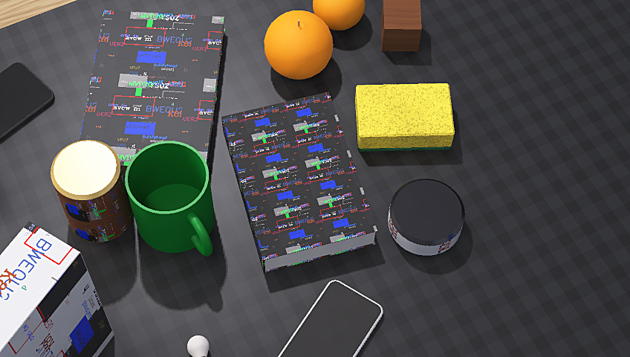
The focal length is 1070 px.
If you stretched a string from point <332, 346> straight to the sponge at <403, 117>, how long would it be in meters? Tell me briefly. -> Close to 0.3 m.
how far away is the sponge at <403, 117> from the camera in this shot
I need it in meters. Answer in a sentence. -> That's 1.3 m.
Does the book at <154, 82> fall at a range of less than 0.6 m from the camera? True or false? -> False
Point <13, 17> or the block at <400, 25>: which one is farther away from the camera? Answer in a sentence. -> Point <13, 17> is further away.
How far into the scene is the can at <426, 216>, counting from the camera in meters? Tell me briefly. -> Depth: 1.2 m.
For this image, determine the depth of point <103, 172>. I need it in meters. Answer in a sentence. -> It's 1.1 m away.
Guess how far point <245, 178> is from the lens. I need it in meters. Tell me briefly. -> 1.2 m from the camera.
